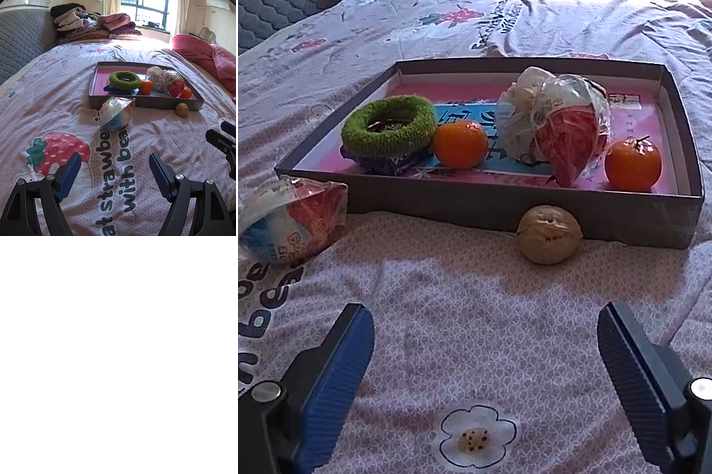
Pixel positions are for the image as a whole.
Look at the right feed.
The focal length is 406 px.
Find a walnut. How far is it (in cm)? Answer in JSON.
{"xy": [549, 243], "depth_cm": 21.0}
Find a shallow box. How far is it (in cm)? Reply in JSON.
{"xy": [614, 220], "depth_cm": 22.3}
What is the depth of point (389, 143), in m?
0.267
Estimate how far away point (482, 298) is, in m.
0.200
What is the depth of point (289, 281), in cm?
22.4
